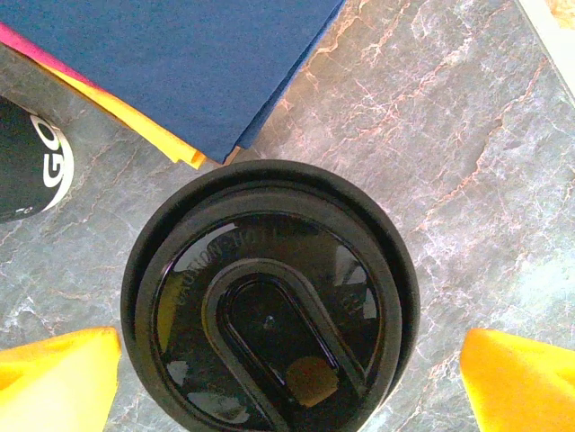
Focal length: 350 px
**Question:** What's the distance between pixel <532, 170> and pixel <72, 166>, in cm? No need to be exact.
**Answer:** 28 cm

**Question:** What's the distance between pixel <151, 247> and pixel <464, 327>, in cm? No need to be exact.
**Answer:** 20 cm

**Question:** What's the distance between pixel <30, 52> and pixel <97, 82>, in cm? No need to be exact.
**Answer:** 3 cm

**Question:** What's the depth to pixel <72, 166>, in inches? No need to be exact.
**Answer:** 8 in

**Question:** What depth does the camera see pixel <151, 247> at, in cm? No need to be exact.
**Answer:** 10 cm

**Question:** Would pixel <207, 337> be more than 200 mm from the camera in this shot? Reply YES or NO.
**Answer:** NO

